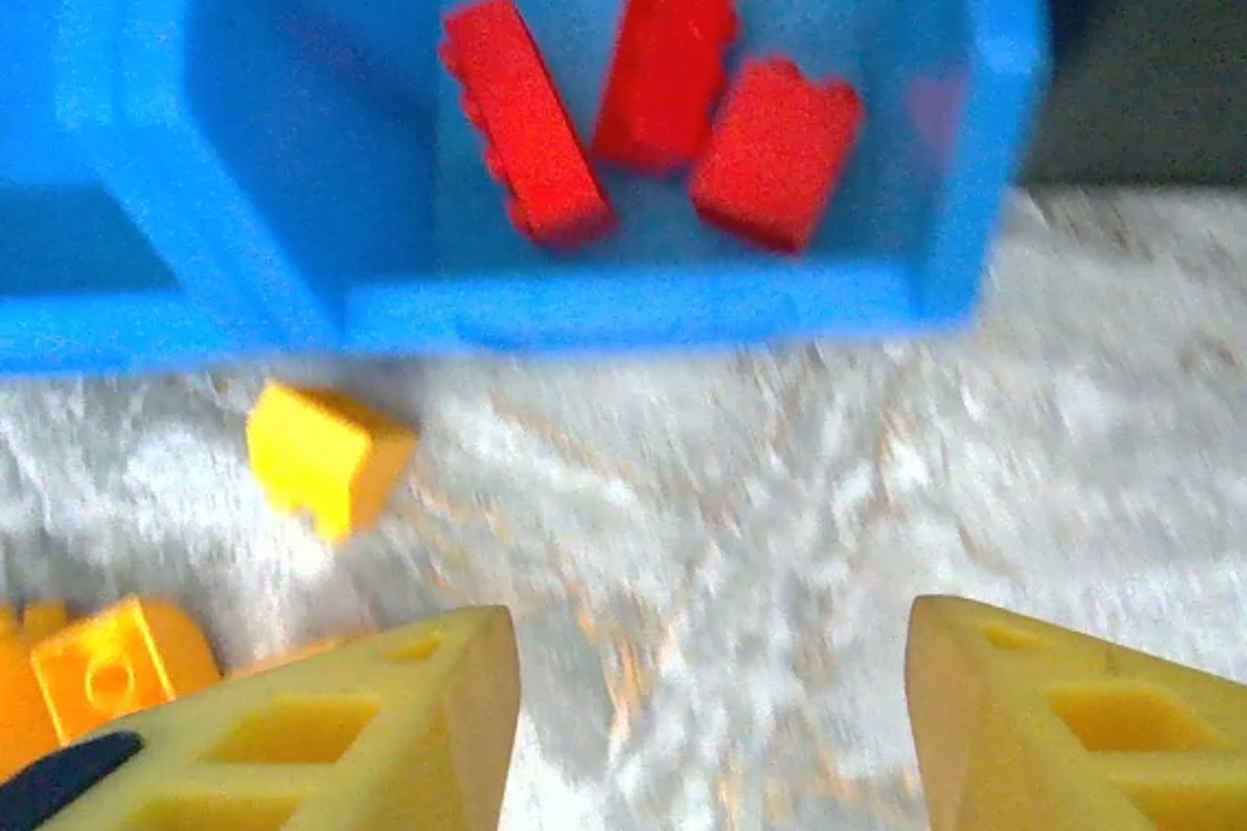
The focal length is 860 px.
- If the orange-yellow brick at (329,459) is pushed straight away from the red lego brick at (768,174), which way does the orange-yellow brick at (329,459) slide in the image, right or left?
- left
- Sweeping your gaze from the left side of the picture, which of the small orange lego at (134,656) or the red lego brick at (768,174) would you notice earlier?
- the small orange lego
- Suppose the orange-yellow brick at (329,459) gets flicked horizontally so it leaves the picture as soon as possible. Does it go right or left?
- left
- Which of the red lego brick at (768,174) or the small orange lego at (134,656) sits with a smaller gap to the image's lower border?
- the small orange lego
